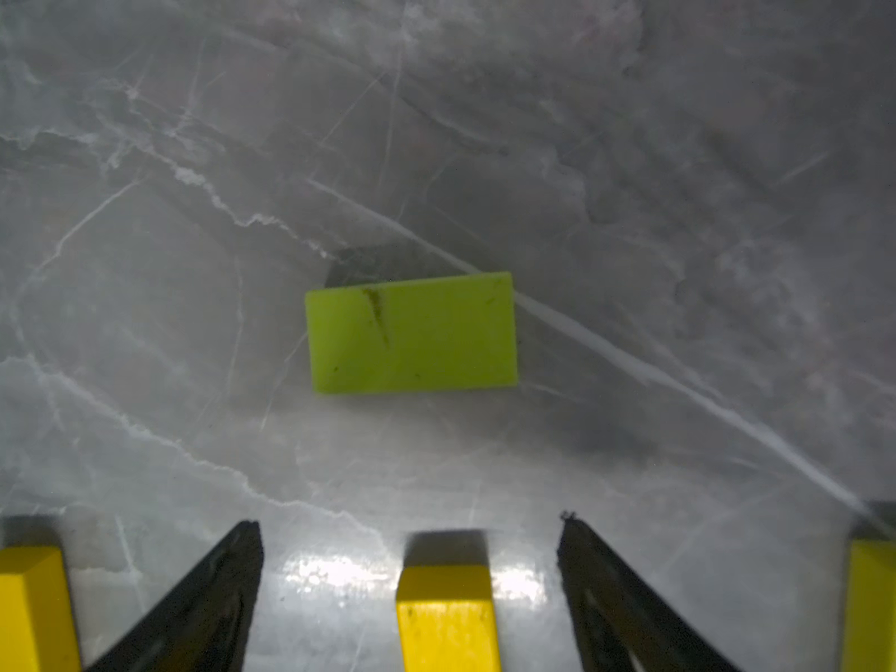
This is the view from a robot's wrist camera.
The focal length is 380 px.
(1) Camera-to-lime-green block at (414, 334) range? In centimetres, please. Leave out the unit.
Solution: 10.7
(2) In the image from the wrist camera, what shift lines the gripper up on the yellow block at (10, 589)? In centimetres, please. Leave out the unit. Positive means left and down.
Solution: [+13.8, +5.0]
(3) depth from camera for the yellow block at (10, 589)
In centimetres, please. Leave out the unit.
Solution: 13.5
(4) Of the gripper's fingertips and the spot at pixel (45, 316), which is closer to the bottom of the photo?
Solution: the gripper's fingertips
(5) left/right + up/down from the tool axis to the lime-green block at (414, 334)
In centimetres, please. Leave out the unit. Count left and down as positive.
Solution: [-0.5, -3.9]
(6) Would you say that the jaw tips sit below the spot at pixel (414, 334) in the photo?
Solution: yes
